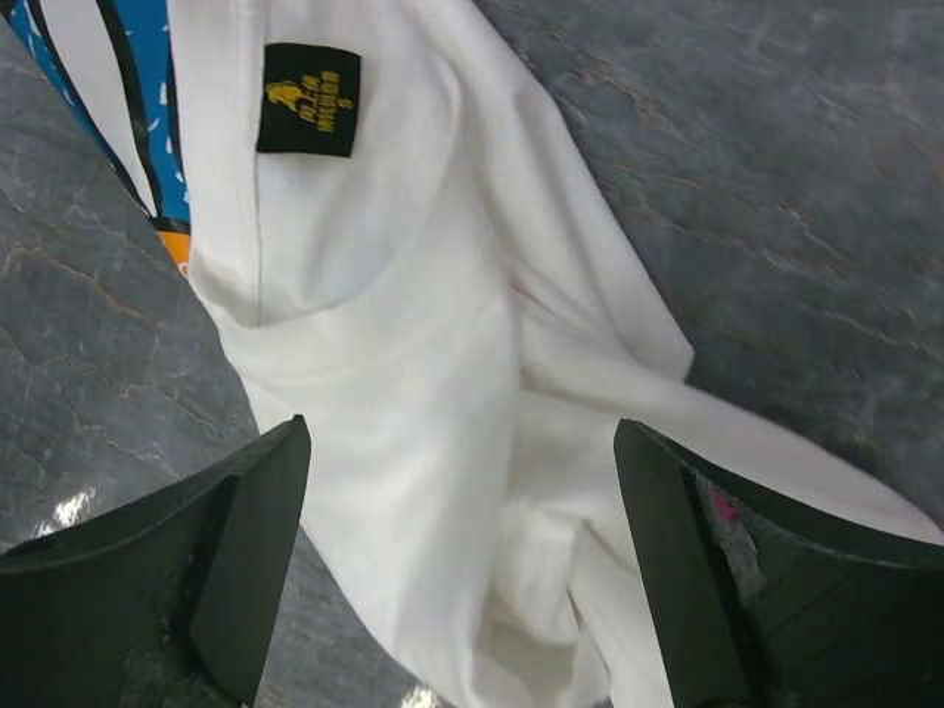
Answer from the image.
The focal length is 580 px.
Is there more horizontal room between the black neck label at pixel 313,81 and the left edge of the photo than between it and the right edge? Format: JSON Answer: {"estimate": "no"}
Cutting the print down the middle and keeping only the left piece, would you still have most of the black neck label at pixel 313,81? Format: JSON Answer: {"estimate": "yes"}
